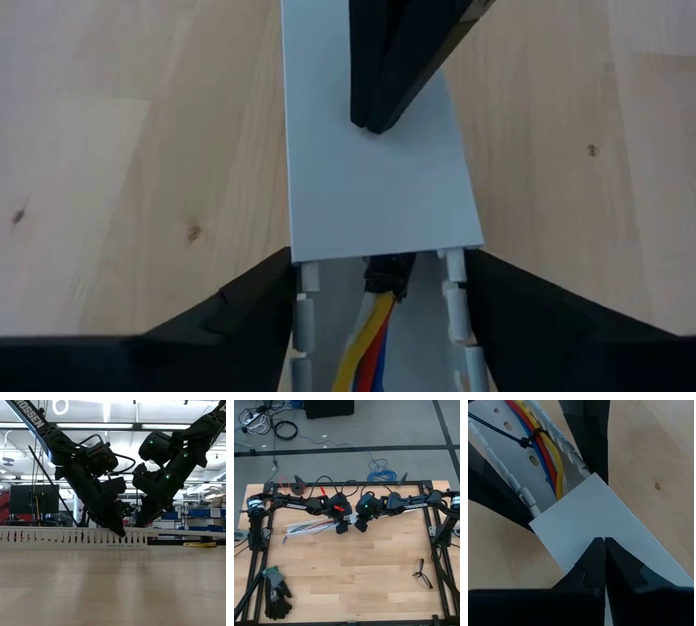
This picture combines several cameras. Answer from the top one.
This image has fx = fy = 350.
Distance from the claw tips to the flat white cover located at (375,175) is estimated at 1.2 in.
